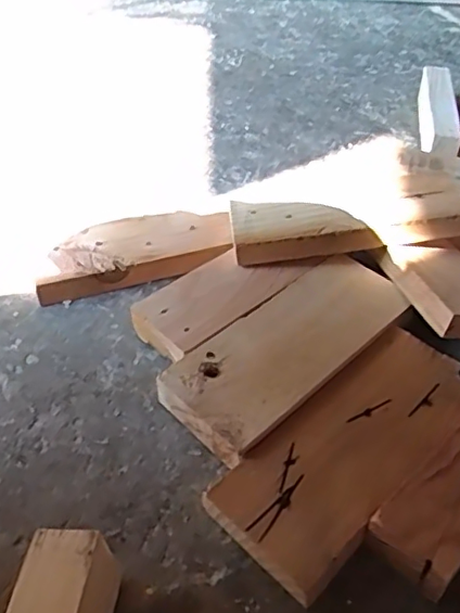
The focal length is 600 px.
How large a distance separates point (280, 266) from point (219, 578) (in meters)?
0.243

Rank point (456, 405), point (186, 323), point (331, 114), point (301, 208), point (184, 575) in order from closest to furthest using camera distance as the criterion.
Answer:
point (184, 575)
point (456, 405)
point (186, 323)
point (301, 208)
point (331, 114)

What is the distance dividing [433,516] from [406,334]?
15.6 centimetres

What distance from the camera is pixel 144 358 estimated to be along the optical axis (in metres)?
0.470

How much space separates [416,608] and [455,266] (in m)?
0.269

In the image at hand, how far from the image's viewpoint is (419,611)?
335mm

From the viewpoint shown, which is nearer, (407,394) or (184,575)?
(184,575)

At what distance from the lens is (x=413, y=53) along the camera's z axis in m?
0.976

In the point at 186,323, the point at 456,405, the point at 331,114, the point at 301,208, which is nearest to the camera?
the point at 456,405

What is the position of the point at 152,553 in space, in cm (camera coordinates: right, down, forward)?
(-4.5, 14.4, 36.0)

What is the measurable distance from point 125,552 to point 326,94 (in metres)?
0.691

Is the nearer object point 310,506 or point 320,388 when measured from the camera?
point 310,506

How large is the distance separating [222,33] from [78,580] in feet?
3.098

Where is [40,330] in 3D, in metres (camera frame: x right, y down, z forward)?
(-0.152, 0.019, 0.490)

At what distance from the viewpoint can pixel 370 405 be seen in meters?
0.411

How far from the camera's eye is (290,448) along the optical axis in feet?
1.260

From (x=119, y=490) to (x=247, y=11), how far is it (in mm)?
1013

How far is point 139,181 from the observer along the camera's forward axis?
1.059 m

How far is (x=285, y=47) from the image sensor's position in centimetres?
97.2

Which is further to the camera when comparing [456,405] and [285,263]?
[285,263]

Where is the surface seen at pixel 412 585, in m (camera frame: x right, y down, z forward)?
(0.103, 0.157, 0.344)

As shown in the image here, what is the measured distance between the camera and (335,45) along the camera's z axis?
1006 mm

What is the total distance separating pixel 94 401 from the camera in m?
0.439
